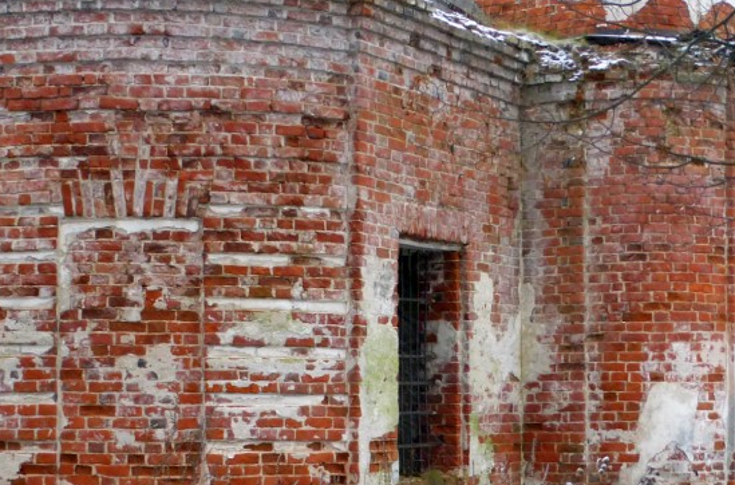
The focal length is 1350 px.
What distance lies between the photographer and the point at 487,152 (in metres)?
9.80

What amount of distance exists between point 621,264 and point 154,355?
382 cm

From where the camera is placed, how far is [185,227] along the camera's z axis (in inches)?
309

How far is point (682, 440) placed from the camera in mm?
9806

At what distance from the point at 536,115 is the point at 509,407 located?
2.20m

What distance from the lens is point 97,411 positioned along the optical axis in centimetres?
770

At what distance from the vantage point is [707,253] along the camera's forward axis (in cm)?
1002

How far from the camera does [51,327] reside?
777cm

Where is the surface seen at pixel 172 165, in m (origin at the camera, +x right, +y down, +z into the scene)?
(-1.13, -0.45, 7.88)

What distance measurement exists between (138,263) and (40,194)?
693mm

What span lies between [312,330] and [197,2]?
2.04m

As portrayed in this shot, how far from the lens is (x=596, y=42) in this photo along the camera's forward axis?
10.4 metres

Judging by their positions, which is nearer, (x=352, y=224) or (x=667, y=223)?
(x=352, y=224)

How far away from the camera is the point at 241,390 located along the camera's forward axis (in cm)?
782

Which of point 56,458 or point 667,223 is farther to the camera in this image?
point 667,223

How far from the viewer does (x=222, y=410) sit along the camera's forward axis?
25.5ft

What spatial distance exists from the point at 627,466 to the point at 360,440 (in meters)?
2.63

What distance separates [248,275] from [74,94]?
1.46m

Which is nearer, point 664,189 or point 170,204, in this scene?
point 170,204

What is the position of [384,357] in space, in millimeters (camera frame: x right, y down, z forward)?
(109, 714, 8424)

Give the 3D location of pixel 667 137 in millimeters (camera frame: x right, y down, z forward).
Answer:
(2218, -777, 9978)
